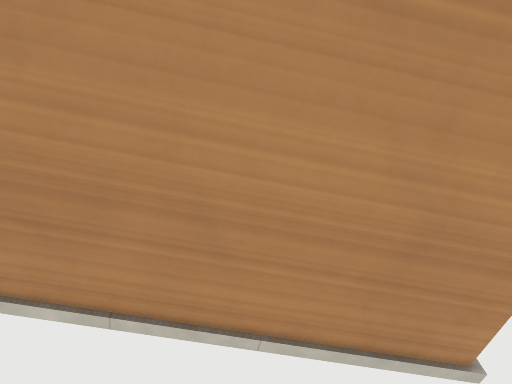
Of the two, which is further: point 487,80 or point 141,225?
point 141,225

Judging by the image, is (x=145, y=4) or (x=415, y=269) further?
(x=415, y=269)

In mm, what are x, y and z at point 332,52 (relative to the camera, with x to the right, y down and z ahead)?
(146, -266, 581)

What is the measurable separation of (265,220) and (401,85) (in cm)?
41.5

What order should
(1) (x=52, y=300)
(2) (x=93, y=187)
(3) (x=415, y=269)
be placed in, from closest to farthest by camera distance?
(2) (x=93, y=187), (3) (x=415, y=269), (1) (x=52, y=300)

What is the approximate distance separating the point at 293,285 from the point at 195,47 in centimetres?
63.8

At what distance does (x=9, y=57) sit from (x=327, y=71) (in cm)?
62.0

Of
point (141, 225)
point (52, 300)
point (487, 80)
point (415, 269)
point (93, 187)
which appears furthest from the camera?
point (52, 300)

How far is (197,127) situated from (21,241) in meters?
0.572

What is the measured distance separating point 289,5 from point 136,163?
45.0 cm

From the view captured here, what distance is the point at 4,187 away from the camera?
2.371ft

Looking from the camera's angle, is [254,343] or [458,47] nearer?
[458,47]

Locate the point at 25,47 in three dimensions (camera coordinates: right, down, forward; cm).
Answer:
(-44.2, -27.7, 58.5)

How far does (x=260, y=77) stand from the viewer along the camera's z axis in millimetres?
603

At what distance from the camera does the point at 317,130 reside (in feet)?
2.133

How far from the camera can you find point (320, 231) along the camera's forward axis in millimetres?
767

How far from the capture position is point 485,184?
702 millimetres

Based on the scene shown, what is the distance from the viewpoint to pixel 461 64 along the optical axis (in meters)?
0.588

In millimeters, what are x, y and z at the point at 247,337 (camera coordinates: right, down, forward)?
(-26, 442, 926)

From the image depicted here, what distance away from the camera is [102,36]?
57.4cm

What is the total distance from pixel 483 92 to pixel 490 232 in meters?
0.360

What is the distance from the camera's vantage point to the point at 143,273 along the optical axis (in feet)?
2.748

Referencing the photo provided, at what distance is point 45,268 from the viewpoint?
2.737ft
